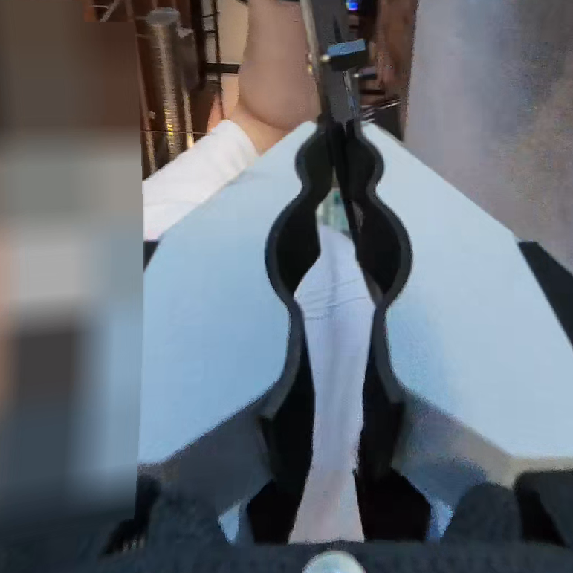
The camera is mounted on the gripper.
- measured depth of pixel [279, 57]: 508 mm
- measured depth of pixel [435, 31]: 320 mm
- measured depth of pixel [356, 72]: 128 mm
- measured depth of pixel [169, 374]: 79 mm
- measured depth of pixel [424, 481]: 77 mm
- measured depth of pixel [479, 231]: 94 mm
